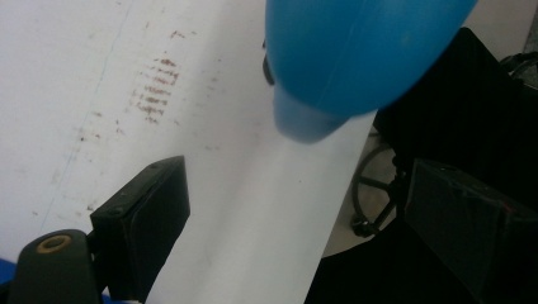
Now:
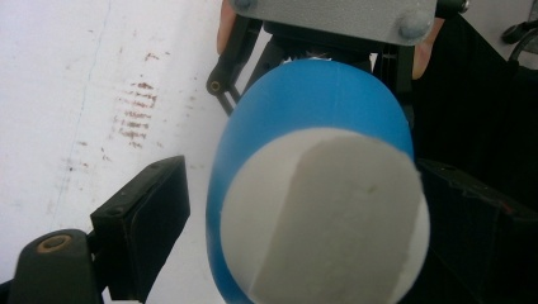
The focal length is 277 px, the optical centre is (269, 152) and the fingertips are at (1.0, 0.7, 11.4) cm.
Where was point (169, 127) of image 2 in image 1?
[188, 106]
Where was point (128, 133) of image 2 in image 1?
[146, 108]
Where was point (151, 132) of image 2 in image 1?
[169, 109]
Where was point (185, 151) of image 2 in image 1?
[201, 132]
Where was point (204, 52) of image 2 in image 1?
[232, 35]
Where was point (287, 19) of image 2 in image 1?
out of view
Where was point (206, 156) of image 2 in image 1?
[222, 138]
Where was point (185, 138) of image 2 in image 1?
[203, 119]
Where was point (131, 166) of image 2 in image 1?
[145, 142]
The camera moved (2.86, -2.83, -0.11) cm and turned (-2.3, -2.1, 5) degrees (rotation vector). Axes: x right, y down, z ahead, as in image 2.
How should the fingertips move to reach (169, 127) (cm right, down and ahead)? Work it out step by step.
Match in image 1: (188, 106)
Lens distortion: small
With the camera's turn undone = (188, 106) rotated by (2.3, 2.1, -5) degrees = (194, 102)
Disparity in x = 194 - 169 = 25 px
Pixels from centre = 194 - 269 = -75 px
Depth = (focal length × move right - pixels from centre × move ahead) / disparity = (277 × 2.86 - (-75) × (-0.11)) / 25 = (792.22 - 8.25) / 25 = 783.97 / 25 = 31.4 cm
Right of the camera = (x - centre x) × depth / focal length = (169 - 269) × 31.4 / 277 = -11.3 cm
Down from the camera = (y - centre y) × depth / focal length = (127 - 152) × 31.4 / 277 = -2.8 cm
Offset = (right, down, depth) - fingertips = (-11.3, -2.8, 31.4) - (1.0, 0.7, 11.4) = (-12.3, -3.5, 20.0) cm
Between the fingers? no
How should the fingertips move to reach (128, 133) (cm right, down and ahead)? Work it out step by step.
Match in image 1: (146, 108)
Lens distortion: small
With the camera's turn undone = (146, 108) rotated by (2.3, 2.1, -5) degrees = (153, 108)
Disparity in x = 153 - 128 = 25 px
Pixels from centre = 153 - 269 = -116 px
Depth = (focal length × move right - pixels from centre × move ahead) / disparity = (277 × 2.86 - (-116) × (-0.11)) / 25 = (792.22 - 12.76) / 25 = 779.46 / 25 = 31.2 cm
Right of the camera = (x - centre x) × depth / focal length = (128 - 269) × 31.2 / 277 = -15.9 cm
Down from the camera = (y - centre y) × depth / focal length = (133 - 152) × 31.2 / 277 = -2.1 cm
Offset = (right, down, depth) - fingertips = (-15.9, -2.1, 31.2) - (1.0, 0.7, 11.4) = (-16.9, -2.8, 19.8) cm
Between the fingers? no
